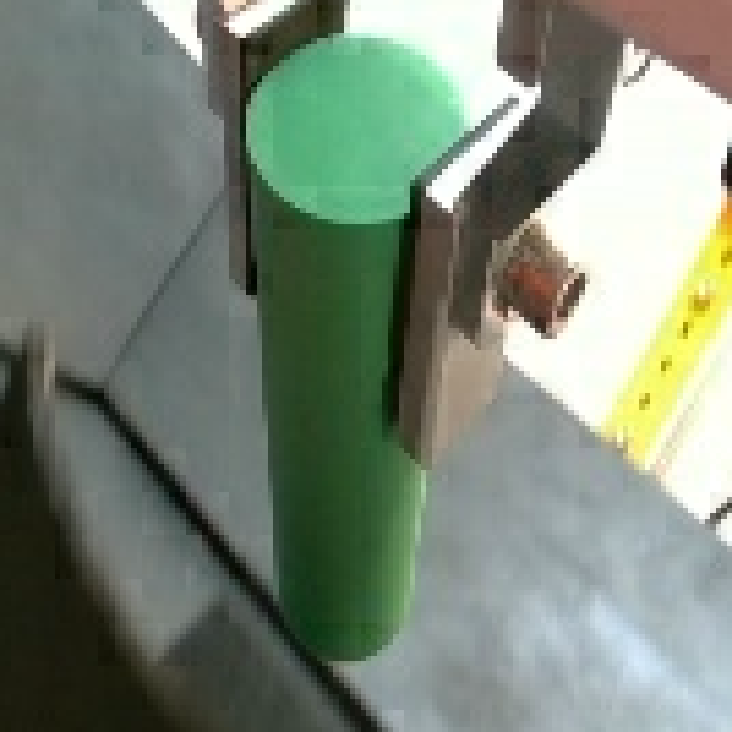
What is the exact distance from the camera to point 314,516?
155mm

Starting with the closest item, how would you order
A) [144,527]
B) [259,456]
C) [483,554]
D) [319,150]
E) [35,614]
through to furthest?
1. [319,150]
2. [35,614]
3. [144,527]
4. [483,554]
5. [259,456]

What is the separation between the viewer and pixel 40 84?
17.97 inches

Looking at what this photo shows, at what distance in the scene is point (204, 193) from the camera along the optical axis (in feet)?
1.893

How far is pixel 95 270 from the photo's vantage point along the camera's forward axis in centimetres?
47.5

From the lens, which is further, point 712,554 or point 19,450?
point 712,554

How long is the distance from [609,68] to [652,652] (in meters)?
0.332

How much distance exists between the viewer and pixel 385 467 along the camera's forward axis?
5.78 inches

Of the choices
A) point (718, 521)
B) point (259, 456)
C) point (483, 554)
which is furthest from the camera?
point (718, 521)

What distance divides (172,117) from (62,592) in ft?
1.436

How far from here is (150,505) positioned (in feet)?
1.333

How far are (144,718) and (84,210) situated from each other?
1.225 ft

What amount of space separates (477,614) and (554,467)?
0.091 meters

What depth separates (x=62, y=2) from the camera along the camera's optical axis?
1.580 feet

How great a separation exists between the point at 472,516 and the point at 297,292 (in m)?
0.320

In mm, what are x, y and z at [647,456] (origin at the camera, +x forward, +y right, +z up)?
(525, 168, -42)

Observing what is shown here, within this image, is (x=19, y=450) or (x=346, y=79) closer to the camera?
(x=346, y=79)

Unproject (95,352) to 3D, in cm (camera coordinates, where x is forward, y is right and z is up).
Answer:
(46.7, -14.9, 0.6)

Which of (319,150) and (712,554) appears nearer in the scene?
(319,150)

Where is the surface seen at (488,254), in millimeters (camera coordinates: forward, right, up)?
(111, 15, 10)

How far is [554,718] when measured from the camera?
1.200 ft

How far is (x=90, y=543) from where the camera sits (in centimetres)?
15.5

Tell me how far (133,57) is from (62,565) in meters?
0.422
